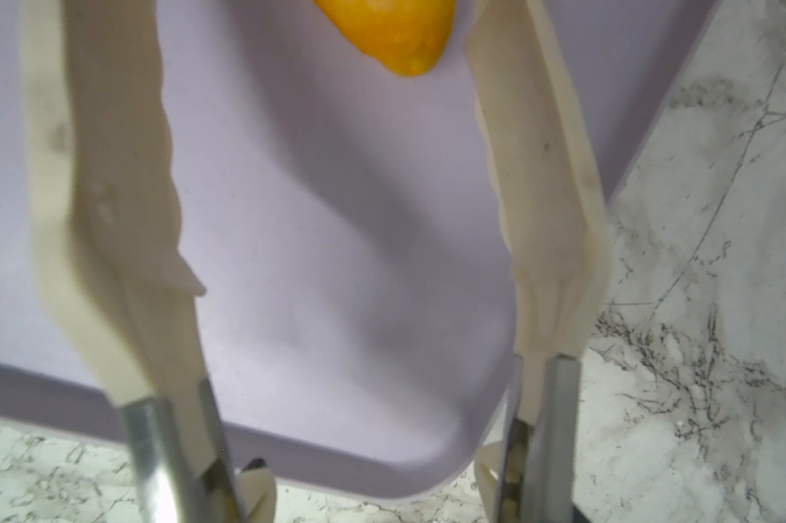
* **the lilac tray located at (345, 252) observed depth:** 12 cm
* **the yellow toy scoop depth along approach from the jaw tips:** 4 cm
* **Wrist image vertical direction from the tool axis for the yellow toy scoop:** Up
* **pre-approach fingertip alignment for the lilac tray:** 2 cm left, 4 cm up
